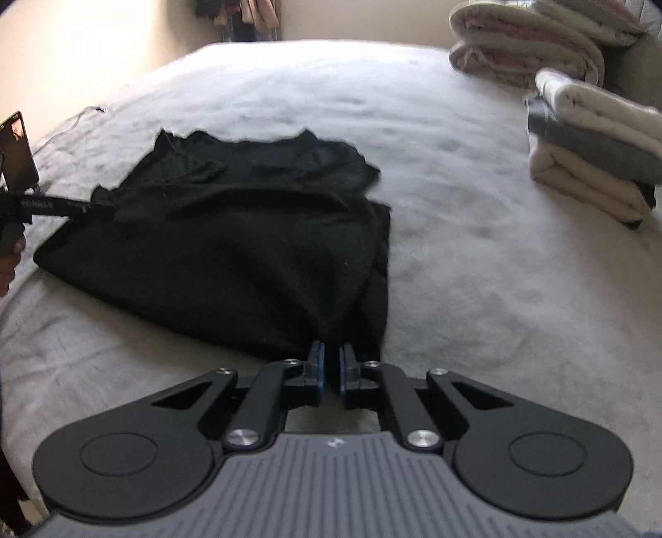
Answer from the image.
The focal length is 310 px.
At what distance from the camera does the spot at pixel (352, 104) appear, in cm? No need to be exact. approximately 46 cm
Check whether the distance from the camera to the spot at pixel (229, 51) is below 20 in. no
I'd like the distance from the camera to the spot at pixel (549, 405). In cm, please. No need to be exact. approximately 14 cm
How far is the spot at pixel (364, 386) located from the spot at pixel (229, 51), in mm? approximately 1607 mm
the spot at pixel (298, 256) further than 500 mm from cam no
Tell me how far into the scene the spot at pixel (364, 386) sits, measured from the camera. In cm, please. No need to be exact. approximately 9 cm
